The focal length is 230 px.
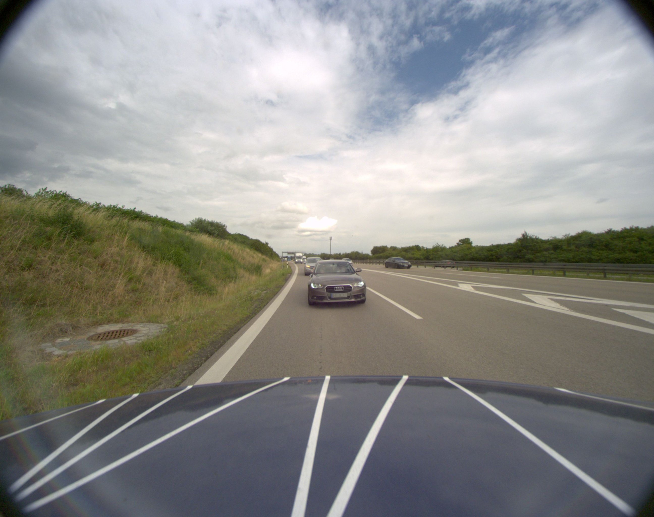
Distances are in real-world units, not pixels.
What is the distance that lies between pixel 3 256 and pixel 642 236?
49.5m

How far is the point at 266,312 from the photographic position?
732 cm

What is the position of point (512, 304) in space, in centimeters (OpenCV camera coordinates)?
(600, 141, 750)

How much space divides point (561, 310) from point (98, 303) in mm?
13403

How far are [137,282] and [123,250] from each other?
2841 millimetres

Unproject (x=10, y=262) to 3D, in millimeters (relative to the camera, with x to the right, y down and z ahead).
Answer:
(-8438, 47, 6092)

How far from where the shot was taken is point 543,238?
36792 millimetres

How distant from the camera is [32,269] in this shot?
6.19 m

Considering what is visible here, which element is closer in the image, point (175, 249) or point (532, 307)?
point (532, 307)

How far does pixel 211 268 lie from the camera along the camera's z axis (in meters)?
16.4

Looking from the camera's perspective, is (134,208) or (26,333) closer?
(26,333)

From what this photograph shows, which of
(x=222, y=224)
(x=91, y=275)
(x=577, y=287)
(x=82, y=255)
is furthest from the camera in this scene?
(x=222, y=224)

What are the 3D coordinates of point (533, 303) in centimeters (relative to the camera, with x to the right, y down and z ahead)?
(672, 138, 754)

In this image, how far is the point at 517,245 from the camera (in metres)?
39.8

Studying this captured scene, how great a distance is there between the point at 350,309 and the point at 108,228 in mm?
13535

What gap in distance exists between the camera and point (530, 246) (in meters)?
36.4

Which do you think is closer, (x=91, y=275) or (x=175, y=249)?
(x=91, y=275)

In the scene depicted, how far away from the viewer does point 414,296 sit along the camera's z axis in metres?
9.30

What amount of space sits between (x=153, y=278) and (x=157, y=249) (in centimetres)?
334

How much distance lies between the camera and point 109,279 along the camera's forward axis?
26.6ft

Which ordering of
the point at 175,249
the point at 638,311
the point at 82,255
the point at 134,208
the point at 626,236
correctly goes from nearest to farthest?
the point at 638,311
the point at 82,255
the point at 175,249
the point at 134,208
the point at 626,236

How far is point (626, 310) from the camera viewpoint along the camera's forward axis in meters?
6.42

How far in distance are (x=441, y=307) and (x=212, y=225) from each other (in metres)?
56.0
